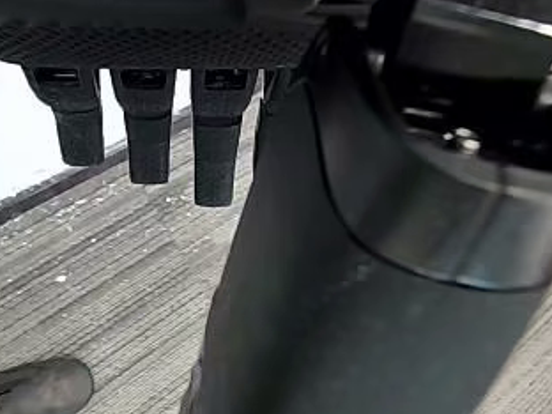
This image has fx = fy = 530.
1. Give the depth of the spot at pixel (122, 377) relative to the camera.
59.3 cm
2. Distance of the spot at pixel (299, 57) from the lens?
7.3 cm
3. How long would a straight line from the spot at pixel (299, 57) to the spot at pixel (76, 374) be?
56.6 cm
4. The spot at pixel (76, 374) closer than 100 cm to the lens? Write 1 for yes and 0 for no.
1
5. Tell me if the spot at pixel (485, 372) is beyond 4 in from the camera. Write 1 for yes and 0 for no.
0
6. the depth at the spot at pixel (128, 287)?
60.2 cm
